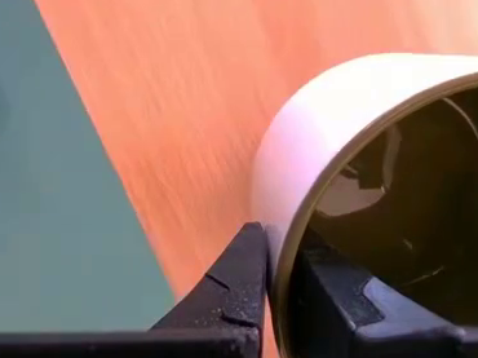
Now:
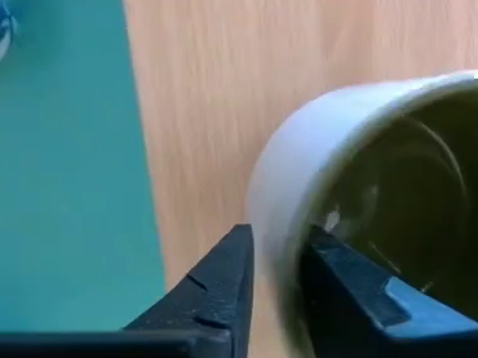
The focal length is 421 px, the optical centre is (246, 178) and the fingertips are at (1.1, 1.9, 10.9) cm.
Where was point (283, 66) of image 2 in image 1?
[241, 80]
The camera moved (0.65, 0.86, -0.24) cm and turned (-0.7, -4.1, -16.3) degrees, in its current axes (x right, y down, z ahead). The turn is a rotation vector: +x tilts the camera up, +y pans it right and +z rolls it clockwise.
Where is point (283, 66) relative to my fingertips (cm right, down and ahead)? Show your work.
Match in image 1: (241, 80)
Lens distortion: small
Corrected for the turn = (241, 80) rotated by (0.7, 4.1, 16.3) degrees = (299, 81)
Parallax in x = 299 - 283 = 16 px
Pixels from centre = 299 - 246 = 53 px
Depth = (focal length · move right - pixels from centre · move ahead) / parallax = (421 · 0.65 - 53 · (-0.24)) / 16 = (273.65 - (-12.72)) / 16 = 286.37 / 16 = 17.9 cm
Right of the camera = (x - centre x) · depth / focal length = (283 - 246) · 17.9 / 421 = 1.6 cm
Down from the camera = (y - centre y) · depth / focal length = (66 - 178) · 17.9 / 421 = -4.8 cm
Offset = (right, down, depth) - fingertips = (1.6, -4.8, 17.9) - (1.1, 1.9, 10.9) = (0.5, -6.7, 7.0) cm
Is that point where the fingertips would close? no
